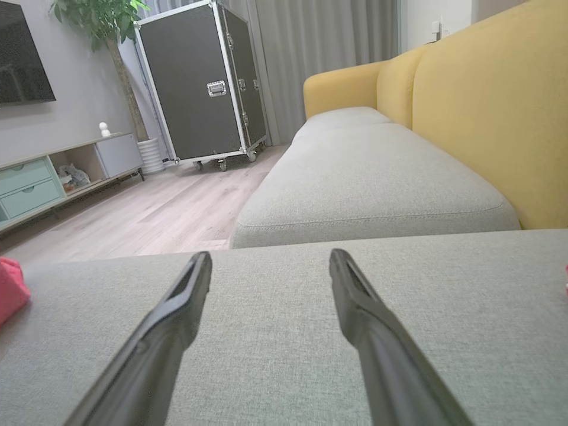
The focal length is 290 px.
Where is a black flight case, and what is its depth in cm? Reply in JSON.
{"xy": [201, 83], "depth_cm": 240.9}
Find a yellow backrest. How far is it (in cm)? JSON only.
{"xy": [532, 112], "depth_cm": 48.8}
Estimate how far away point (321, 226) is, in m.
0.566
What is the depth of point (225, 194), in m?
2.046
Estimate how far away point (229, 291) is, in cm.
32.1
